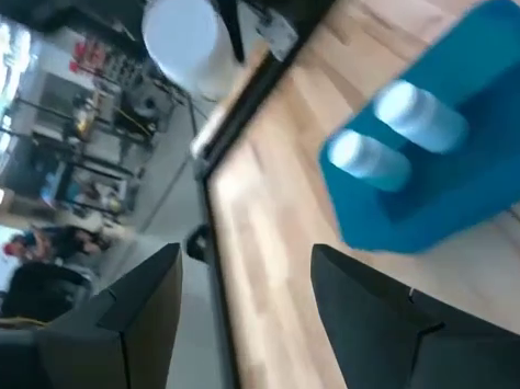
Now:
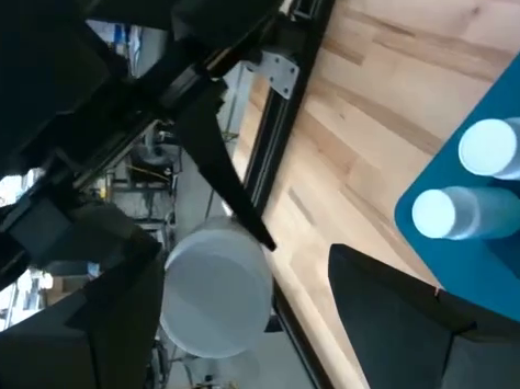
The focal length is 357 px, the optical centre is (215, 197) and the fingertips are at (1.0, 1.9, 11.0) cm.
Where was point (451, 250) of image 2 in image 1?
[351, 188]
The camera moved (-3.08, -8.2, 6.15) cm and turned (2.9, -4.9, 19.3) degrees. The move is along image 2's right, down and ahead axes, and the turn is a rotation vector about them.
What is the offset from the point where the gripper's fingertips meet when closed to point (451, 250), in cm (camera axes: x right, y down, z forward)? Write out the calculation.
Match in image 1: (351, 188)
Lens distortion: small
With the camera's turn undone = (351, 188) rotated by (-2.9, 4.9, -19.3) degrees = (378, 155)
Shift in y = 155 - 250 = -95 px
Pixels from centre = 155 - 197 = -42 px
Depth = (focal length · move down - pixels from centre · move ahead) / shift = (357 · (-8.2) - (-42) · 6.15) / (-95) = (-2927.4 - (-258.3)) / (-95) = -2669.1 / (-95) = 28.1 cm
Right of the camera ≈ 18.8 cm
Down from the camera ≈ 4.2 cm
From the fingertips = (right, down, depth) - fingertips = (18.8, 4.2, 28.1) - (1.0, 1.9, 11.0) = (17.8, 2.3, 17.1) cm
Between the fingers? no
